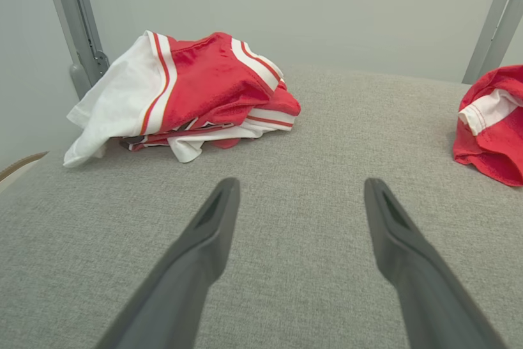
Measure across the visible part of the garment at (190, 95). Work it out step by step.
Physical span ≈ 19.6 cm
Endpoints: (82, 100), (287, 92)
Apparent span = √((287 − 82)² + (100 − 92)²) = 205 px
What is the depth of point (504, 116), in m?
0.29
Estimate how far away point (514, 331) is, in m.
0.18
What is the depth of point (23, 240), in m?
0.21
